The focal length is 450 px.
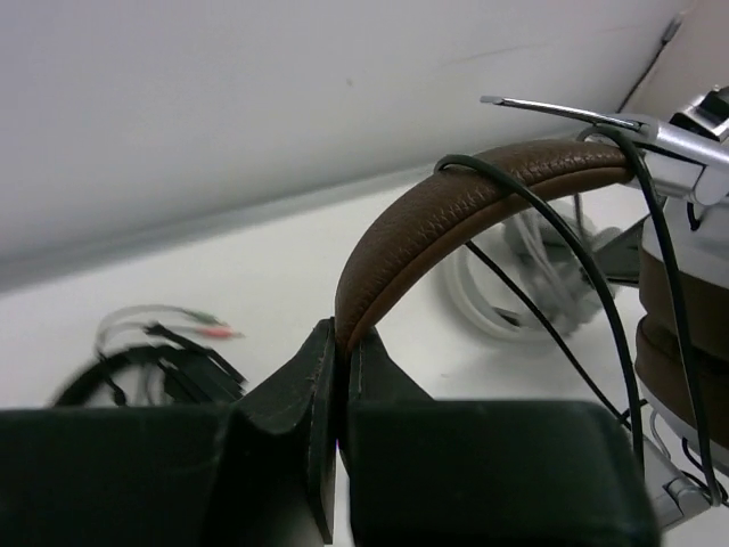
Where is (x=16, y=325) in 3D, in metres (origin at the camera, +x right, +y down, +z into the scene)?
(-0.373, 0.055, 0.468)

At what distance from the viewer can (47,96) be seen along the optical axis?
1.368 feet

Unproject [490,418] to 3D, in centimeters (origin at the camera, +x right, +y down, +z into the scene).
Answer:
(0.9, 1.1, 3.3)

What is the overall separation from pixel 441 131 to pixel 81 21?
468 millimetres

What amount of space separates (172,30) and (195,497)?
48.9 cm

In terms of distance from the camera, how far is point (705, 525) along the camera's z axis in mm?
430

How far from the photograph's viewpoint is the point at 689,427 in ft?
0.501

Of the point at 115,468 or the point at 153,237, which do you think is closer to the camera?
the point at 115,468

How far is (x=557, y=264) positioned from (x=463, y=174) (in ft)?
1.414

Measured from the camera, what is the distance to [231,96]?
49.5 cm

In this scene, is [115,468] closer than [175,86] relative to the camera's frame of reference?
Yes

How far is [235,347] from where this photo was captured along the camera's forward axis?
1.578 ft

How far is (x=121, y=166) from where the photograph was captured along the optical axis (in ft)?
1.647

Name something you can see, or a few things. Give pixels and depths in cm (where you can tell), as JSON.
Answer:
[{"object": "ear cup", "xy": [712, 313], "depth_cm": 13.7}, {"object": "thin black cable", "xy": [597, 276]}, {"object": "headband", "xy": [456, 205], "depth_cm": 10.7}]

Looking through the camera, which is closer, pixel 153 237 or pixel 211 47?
pixel 211 47

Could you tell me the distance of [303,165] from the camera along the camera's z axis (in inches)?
24.30

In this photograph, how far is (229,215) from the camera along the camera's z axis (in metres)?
0.598

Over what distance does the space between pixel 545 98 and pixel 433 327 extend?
459 millimetres
